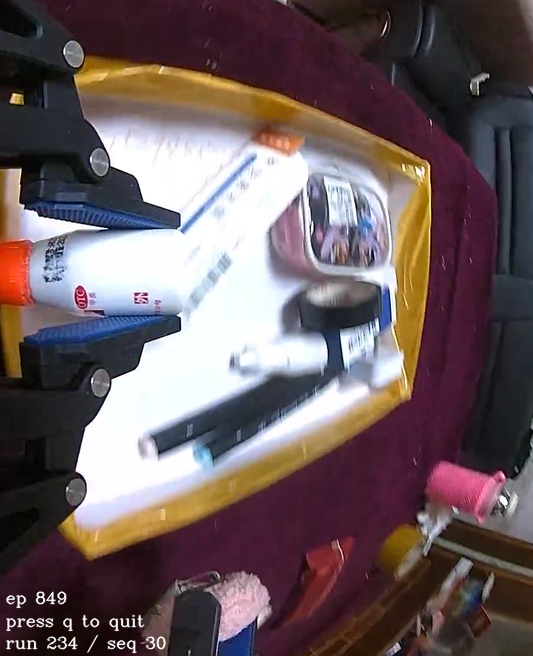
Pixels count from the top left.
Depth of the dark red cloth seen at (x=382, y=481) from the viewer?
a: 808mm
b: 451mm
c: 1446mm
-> b
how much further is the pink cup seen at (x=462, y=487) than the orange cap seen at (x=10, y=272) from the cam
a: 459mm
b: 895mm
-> a
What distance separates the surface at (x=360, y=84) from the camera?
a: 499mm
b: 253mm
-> b
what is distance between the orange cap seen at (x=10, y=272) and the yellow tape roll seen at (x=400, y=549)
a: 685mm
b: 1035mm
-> a
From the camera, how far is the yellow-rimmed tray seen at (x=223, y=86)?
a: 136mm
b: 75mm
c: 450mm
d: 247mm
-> a
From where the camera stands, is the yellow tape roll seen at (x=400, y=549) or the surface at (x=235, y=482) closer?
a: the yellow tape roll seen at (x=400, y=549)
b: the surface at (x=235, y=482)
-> b
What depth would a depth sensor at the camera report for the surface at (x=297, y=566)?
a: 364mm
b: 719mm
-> a
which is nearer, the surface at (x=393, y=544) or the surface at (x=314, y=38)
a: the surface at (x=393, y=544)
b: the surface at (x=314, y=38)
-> b
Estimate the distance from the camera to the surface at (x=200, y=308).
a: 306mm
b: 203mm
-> b
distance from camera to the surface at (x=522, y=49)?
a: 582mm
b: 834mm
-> b
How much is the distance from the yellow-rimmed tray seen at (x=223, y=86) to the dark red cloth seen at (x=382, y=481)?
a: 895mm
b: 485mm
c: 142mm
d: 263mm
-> b
